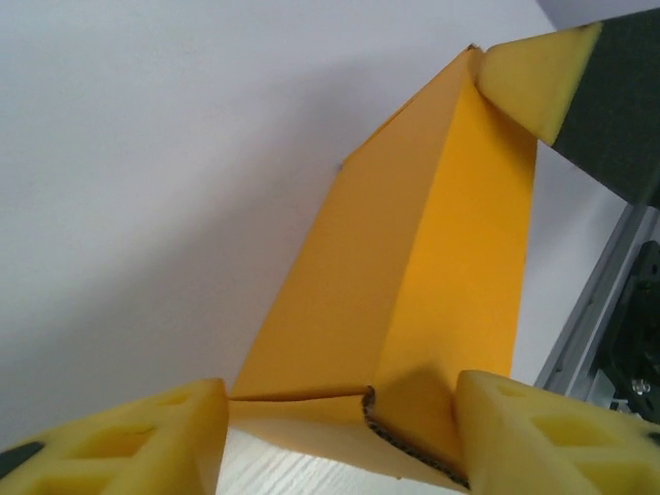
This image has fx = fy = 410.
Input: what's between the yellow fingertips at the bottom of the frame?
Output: The end of an orange cardboard box
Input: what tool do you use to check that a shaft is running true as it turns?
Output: A dial indicator
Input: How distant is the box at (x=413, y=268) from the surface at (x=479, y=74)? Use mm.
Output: 87mm
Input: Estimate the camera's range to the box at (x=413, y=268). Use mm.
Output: 105mm
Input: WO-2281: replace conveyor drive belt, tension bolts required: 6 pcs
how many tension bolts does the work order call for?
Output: 6 pcs
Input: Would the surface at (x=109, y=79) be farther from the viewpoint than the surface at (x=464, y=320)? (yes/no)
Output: yes
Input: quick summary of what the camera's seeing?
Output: An orange cardboard box against a pale surface, with yellow gripper fingers around it and some metal and black hardware at the right edge.
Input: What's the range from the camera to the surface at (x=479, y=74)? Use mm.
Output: 147mm
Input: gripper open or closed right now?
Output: Open, fingers apart
